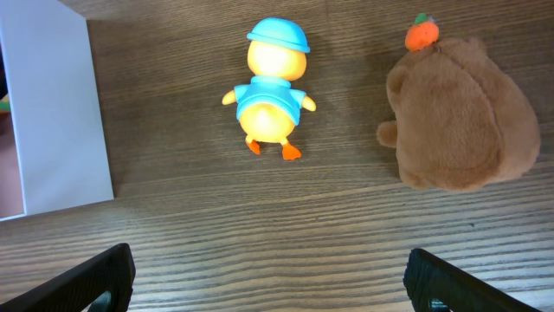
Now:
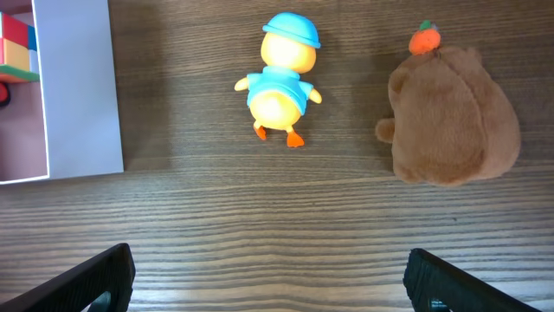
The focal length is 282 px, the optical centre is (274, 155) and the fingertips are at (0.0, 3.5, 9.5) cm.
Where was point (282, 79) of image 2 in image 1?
[271, 89]
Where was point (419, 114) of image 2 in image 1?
[423, 115]
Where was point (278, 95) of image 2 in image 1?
[268, 107]
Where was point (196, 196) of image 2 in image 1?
[192, 219]
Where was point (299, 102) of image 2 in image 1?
[292, 112]
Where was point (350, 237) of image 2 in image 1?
[359, 251]
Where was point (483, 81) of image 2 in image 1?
[491, 73]
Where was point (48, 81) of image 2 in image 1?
[20, 116]
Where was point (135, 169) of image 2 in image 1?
[125, 195]
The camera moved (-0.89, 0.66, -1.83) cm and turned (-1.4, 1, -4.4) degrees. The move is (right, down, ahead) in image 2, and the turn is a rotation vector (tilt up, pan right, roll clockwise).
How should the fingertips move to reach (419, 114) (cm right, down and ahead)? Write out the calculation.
In image 1: (423, 115)
Lens distortion: small
With the camera's turn undone = (423, 115) rotated by (1.4, -1, 4.4) degrees = (420, 120)
Shift in y = 120 − 114 = 6 px, too small to triangulate
Depth ≈ 20.8 cm
Right of the camera = (x − centre x) × depth / focal length = (419 − 274) × 20.8 / 282 = 10.7 cm
Down from the camera = (y − centre y) × depth / focal length = (114 − 155) × 20.8 / 282 = -3.0 cm
From the fingertips = (right, down, depth) − fingertips = (10.7, -3.0, 20.8) − (0.0, 3.5, 9.5) = (10.7, -6.5, 11.3) cm
Between the fingers? no
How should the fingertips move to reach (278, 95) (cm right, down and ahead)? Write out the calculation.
In image 1: (268, 107)
Lens distortion: small
With the camera's turn undone = (268, 107) rotated by (1.4, -1, 4.4) degrees = (267, 99)
Shift in x = 267 − 278 = -11 px
Pixels from centre = 267 − 274 = -7 px
Depth = (focal length × move right − pixels from centre × move ahead) / shift = (282 × (-0.89) − (-7) × (-1.83)) / (-11) = (-250.98 − 12.81) / (-11) = -263.79 / (-11) = 24.0 cm
Right of the camera = (x − centre x) × depth / focal length = (278 − 274) × 24.0 / 282 = 0.3 cm
Down from the camera = (y − centre y) × depth / focal length = (95 − 155) × 24.0 / 282 = -5.1 cm
From the fingertips = (right, down, depth) − fingertips = (0.3, -5.1, 24.0) − (0.0, 3.5, 9.5) = (0.3, -8.6, 14.5) cm
Between the fingers? no
